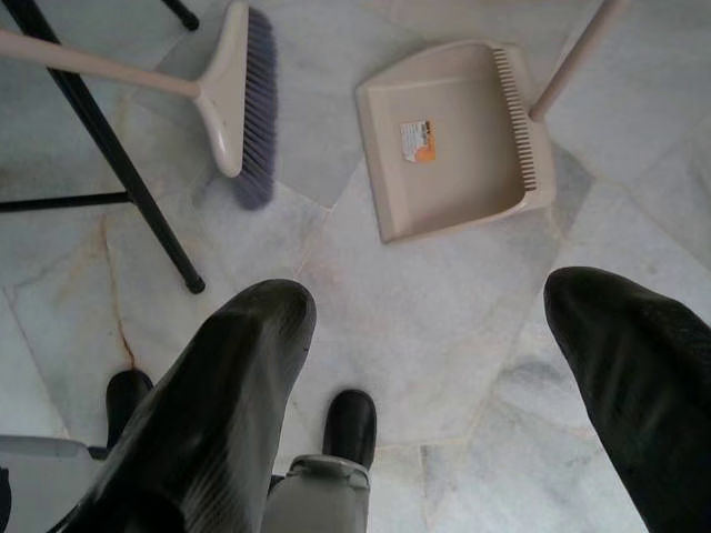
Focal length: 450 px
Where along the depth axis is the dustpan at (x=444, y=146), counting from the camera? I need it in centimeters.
66.6cm
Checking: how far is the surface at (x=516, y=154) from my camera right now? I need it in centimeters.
60.9cm
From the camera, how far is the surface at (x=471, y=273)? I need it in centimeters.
65.8cm
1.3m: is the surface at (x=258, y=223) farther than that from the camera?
no
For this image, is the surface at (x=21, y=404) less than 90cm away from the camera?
yes
